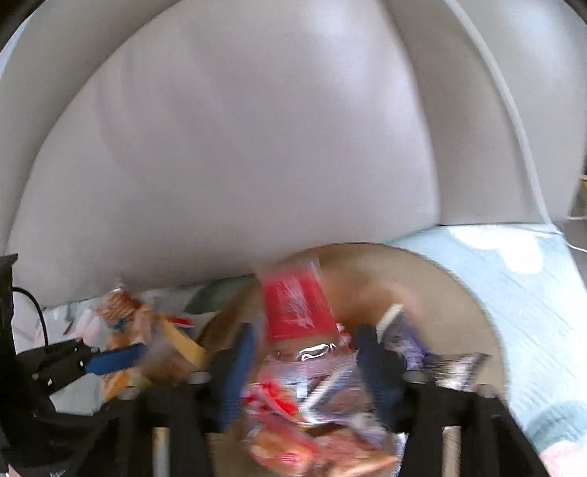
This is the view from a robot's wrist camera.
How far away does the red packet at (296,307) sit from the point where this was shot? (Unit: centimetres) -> 12.6 centimetres
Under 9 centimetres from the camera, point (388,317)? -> no
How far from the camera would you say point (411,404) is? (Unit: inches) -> 2.4 inches
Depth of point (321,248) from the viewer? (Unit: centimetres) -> 27.3 centimetres
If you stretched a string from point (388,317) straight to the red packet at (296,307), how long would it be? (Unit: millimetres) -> 127 millimetres
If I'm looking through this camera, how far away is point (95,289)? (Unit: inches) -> 16.8 inches
